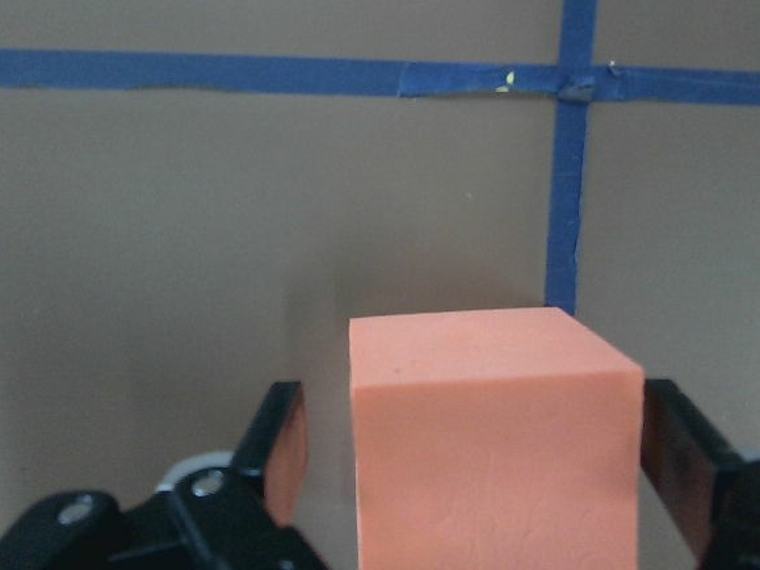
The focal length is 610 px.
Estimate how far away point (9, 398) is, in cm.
17.4
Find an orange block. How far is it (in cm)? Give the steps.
Position in the image: (496, 418)
Opposite edges: (355, 439), (638, 439)
Size in the image = 638 − 355 = 283 px
Actual size ≈ 5.8 cm
Distance = focal length × actual size / size in the image = 610 × 5.8 / 283 = 12.5 cm
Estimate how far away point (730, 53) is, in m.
0.181
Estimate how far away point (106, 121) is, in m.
0.166
